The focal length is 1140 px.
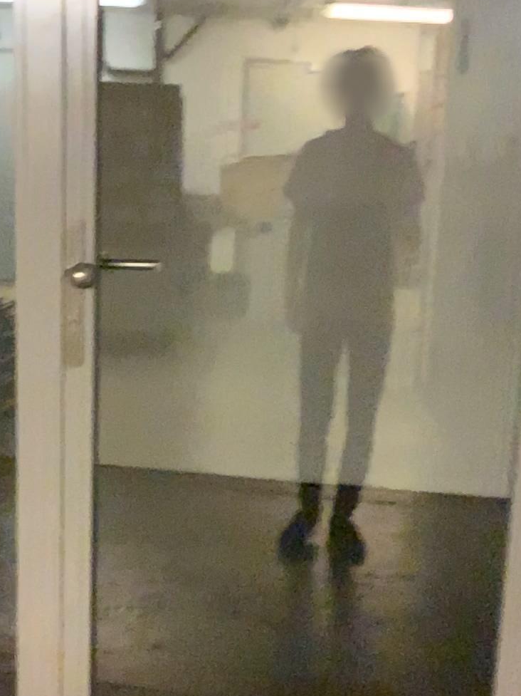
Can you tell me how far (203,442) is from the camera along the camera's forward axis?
4.41 metres

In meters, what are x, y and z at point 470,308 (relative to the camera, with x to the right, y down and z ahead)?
(0.76, -0.14, 4.20)

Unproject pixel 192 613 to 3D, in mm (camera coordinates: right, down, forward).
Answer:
(-194, 759, 3232)

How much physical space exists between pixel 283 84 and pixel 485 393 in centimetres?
135

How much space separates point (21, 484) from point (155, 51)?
240 centimetres

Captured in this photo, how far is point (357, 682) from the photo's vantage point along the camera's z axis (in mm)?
2786

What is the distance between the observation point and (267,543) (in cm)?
425

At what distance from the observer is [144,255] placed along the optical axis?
4285 millimetres

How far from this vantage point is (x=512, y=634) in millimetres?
2114

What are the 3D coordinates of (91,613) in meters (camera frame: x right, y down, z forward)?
(-0.48, 0.75, 3.15)

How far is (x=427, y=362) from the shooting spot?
168 inches

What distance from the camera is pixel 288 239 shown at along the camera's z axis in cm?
423

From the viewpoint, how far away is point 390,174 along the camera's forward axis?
13.6 feet

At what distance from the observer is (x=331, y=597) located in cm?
336
